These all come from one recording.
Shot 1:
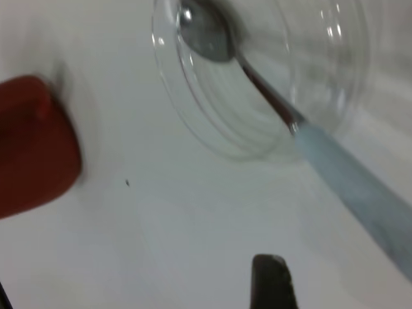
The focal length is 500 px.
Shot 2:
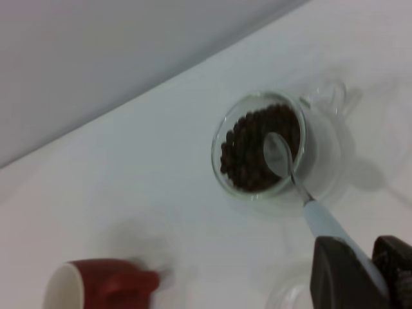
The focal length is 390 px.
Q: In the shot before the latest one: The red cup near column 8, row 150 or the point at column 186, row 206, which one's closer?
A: point at column 186, row 206
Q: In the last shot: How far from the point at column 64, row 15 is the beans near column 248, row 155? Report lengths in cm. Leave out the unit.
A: 27.7
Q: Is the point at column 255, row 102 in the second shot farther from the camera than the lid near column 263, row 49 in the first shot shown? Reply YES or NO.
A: YES
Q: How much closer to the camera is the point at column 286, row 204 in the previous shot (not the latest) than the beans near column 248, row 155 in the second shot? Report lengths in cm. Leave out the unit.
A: 9.4
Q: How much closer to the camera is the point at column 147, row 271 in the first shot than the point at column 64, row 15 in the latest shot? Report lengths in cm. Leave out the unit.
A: 8.2
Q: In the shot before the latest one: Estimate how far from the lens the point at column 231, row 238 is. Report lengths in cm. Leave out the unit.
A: 25.7
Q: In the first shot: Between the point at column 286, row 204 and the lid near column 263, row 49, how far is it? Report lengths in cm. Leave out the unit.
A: 6.6
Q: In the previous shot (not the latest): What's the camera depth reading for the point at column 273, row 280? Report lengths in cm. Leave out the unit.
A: 10.9
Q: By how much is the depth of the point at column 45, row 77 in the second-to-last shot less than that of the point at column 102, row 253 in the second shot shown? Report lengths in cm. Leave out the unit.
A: 15.6
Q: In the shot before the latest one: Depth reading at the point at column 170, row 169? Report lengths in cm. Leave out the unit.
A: 27.8
